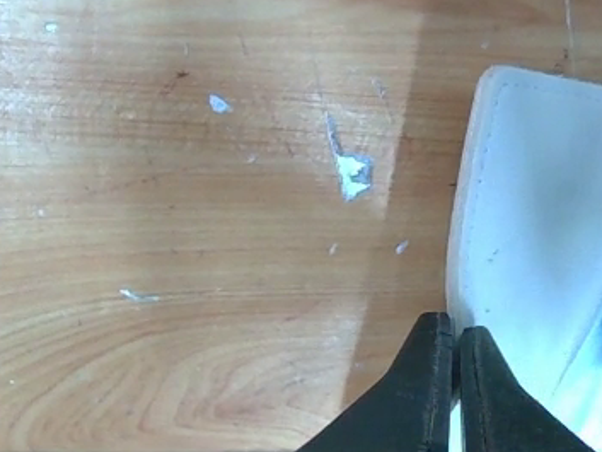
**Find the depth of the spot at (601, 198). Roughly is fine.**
Approximately 144 mm

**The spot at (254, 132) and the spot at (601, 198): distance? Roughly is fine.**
Approximately 70 mm

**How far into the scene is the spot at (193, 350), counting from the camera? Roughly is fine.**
Approximately 156 mm

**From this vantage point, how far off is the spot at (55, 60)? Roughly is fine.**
Approximately 133 mm

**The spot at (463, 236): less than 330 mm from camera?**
Yes

